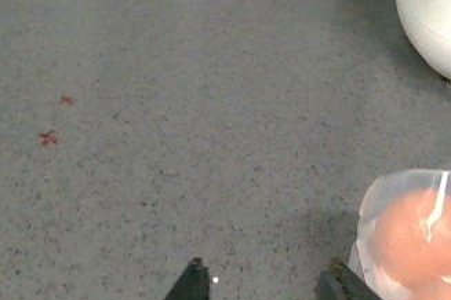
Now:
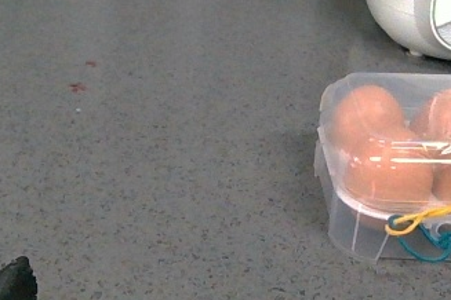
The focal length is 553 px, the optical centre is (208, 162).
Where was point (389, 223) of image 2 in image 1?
out of view
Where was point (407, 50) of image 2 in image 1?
[448, 81]
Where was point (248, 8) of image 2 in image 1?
[258, 16]
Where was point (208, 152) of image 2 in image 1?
[210, 247]
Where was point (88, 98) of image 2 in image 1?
[61, 155]
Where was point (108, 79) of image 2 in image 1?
[87, 124]
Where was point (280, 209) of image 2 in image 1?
out of view
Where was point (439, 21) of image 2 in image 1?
out of view
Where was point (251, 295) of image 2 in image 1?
out of view
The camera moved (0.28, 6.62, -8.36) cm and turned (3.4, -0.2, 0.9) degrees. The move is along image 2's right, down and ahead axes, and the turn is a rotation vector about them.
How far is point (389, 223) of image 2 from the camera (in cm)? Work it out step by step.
In image 1: out of view, so can't triangulate
Depth ≈ 25.3 cm
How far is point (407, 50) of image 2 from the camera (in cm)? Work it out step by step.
In image 1: (448, 81)
Lens distortion: small
Without the rotation = (448, 81) rotated by (-3.4, 0.2, -0.9) degrees = (448, 110)
Shift in y = 110 - 50 = 60 px
Pixels from centre = 110 - 162 = -52 px
Depth = (focal length · move down - pixels from centre · move ahead) / shift = (553 · 6.62 - (-52) · (-8.36)) / 60 = (3660.86 - 434.72) / 60 = 3226.14 / 60 = 53.8 cm
